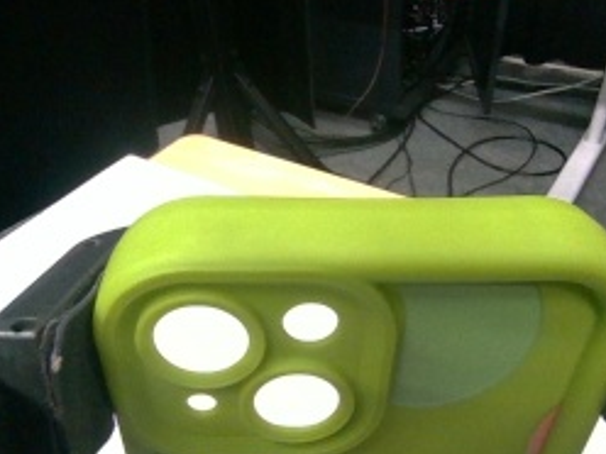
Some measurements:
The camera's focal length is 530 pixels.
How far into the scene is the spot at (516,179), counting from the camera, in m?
Somewhere near 1.569 metres.
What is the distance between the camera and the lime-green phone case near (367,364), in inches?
That's 2.9 inches.
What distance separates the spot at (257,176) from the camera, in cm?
Estimated at 59.6 centimetres.
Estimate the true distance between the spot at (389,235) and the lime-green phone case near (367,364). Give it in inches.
Straight line: 0.7 inches.
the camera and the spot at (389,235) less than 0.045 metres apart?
No.
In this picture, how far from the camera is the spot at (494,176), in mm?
Roughly 1585 millimetres from the viewpoint.
